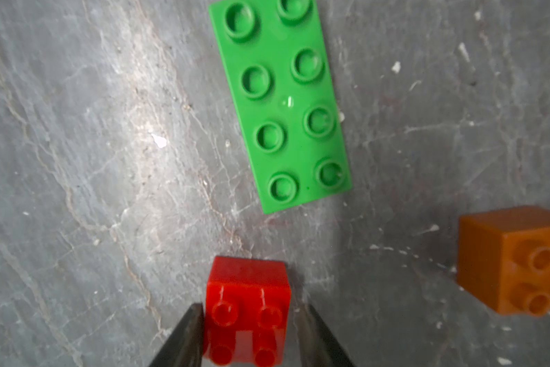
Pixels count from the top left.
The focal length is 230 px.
Is the orange brick at pixel (527, 253) sitting left or right of the fingertips? Answer: right
The gripper should point straight at the long green brick at pixel (267, 26). How far must it move in each in-plane direction? Roughly is fine. Write numbers in words. Answer: zero centimetres to the right, ten centimetres up
How far forward along the gripper's axis does the long green brick at pixel (267, 26) sit relative to the gripper's fingertips? Roughly is fine. Write numbers in words. Answer: two centimetres
